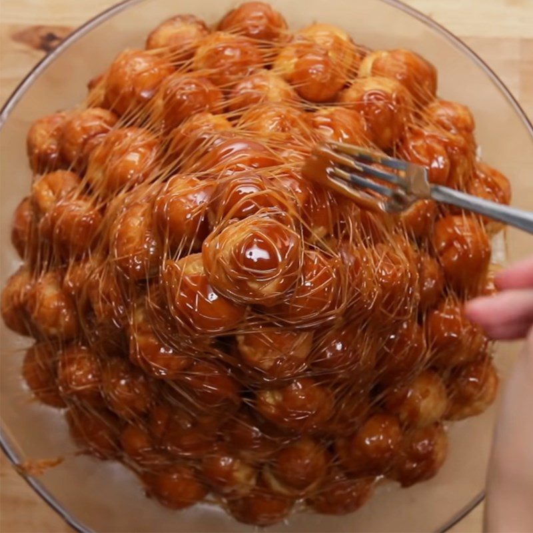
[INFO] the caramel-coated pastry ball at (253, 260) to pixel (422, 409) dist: 0.19 metres.
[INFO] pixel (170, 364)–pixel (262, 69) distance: 0.18 metres.
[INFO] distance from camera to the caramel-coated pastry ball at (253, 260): 0.50 metres.
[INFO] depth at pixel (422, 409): 0.64 metres.
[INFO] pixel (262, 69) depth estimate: 0.63 metres.
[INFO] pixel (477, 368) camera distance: 0.68 metres.
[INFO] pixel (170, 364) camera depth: 0.57 metres.
